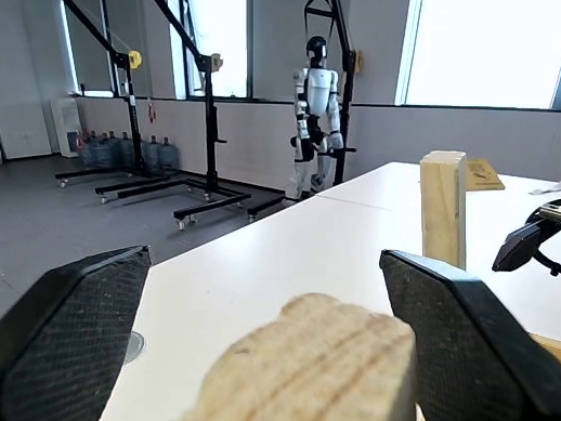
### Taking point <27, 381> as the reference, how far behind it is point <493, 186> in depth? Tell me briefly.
Looks like 97.6 centimeters.

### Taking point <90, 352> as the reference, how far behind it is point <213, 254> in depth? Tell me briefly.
Looks like 50.8 centimeters.

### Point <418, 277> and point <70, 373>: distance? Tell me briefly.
Best guess: 7.4 centimeters.

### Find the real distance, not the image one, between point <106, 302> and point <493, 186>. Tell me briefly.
Estimated: 117.8 centimeters.

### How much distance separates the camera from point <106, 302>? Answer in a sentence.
It's roughly 7.3 centimeters from the lens.

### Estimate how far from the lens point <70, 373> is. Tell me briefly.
Roughly 5.9 centimeters from the viewpoint.

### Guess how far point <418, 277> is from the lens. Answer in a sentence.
It's about 7.6 centimeters away.

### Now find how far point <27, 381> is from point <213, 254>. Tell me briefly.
Straight line: 53.4 centimeters.

